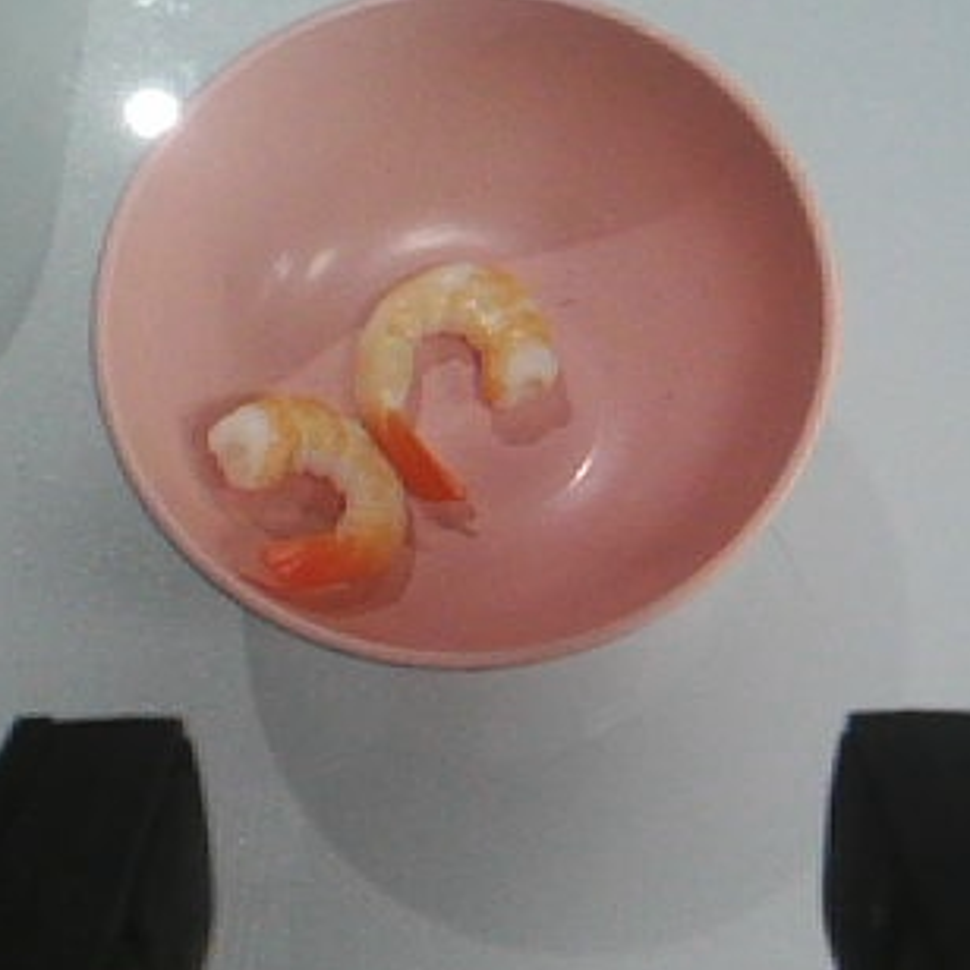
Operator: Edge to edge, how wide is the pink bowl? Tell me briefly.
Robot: Probably around 0.136 m.
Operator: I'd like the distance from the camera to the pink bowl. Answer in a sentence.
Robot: That's 0.325 m.
